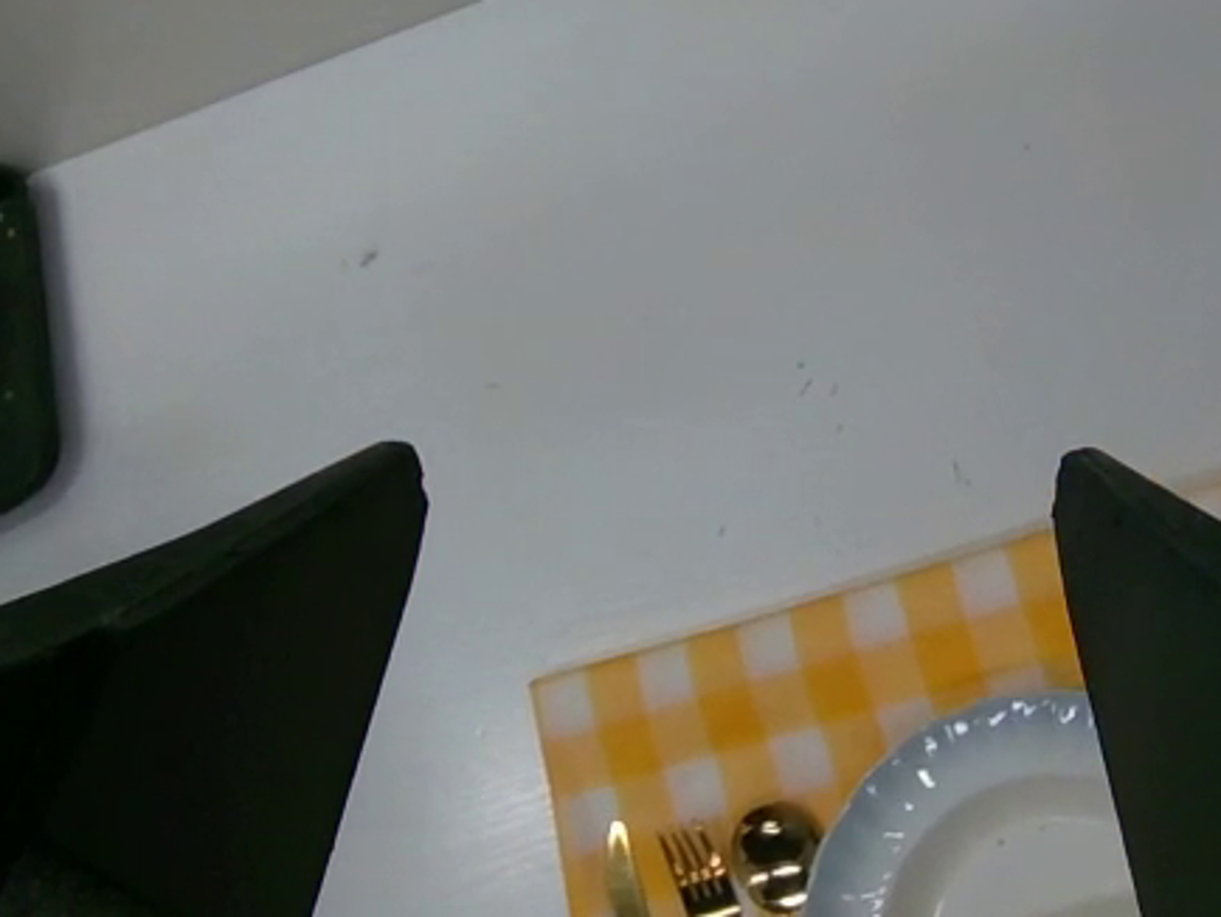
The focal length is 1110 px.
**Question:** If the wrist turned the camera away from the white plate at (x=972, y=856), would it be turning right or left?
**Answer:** Left.

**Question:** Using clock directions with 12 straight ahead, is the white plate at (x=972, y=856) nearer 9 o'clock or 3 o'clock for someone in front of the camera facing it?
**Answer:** 9 o'clock.

